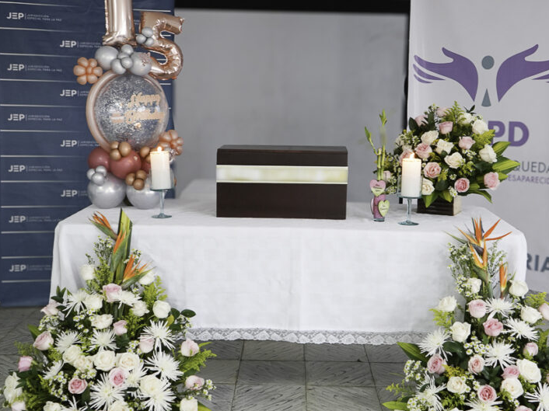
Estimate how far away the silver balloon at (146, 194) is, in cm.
285.4
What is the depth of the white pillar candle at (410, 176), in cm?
270.3
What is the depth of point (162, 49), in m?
2.939
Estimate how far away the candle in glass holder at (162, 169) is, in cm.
268.0
